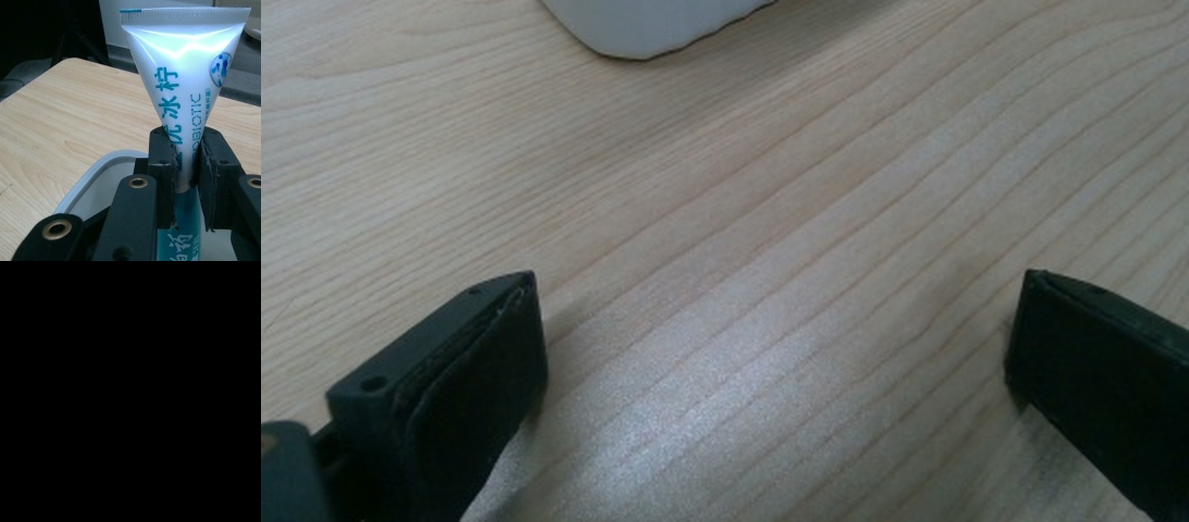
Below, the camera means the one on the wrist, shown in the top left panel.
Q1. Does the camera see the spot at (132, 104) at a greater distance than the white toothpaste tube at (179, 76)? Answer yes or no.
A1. Yes.

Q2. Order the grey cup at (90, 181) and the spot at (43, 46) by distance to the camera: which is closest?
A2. The grey cup at (90, 181).

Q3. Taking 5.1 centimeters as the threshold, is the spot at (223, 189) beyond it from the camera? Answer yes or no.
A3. Yes.

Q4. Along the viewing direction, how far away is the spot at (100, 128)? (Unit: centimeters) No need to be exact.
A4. About 34 centimeters.

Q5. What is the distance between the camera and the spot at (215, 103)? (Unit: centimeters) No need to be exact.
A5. About 35 centimeters.

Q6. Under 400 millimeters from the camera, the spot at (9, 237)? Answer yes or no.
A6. Yes.

